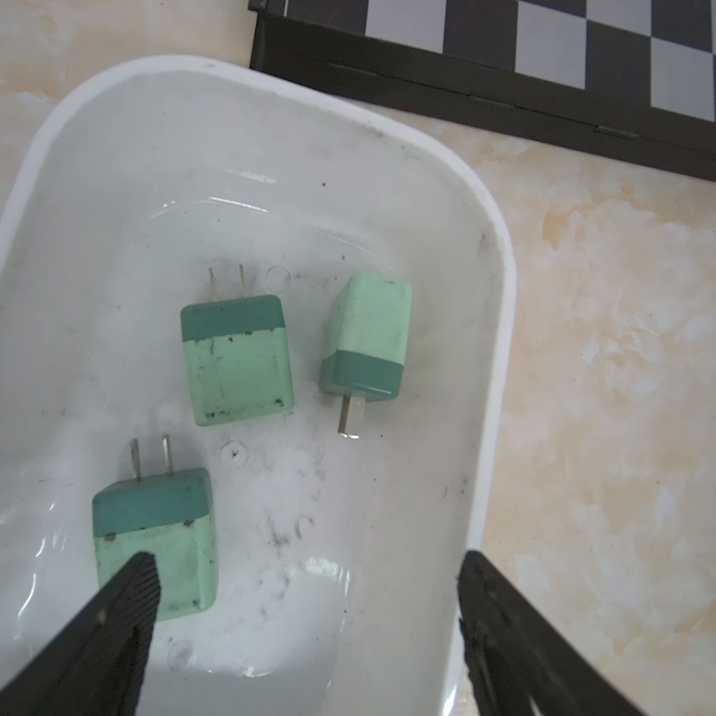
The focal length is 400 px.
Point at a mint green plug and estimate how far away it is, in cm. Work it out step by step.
Position in the image: (150, 513)
Endpoints: (93, 534), (212, 523)
Size in the image = √((212 - 93)² + (534 - 523)²) = 120 px
Physical size ≈ 4.1 cm
Distance from the camera = focal length × physical size / size in the image = 400 × 4.1 / 120 = 13.7 cm
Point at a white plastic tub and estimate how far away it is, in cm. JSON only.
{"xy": [194, 165], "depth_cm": 17.4}
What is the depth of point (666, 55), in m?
0.195
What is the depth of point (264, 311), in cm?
16.0
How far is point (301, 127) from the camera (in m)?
0.147
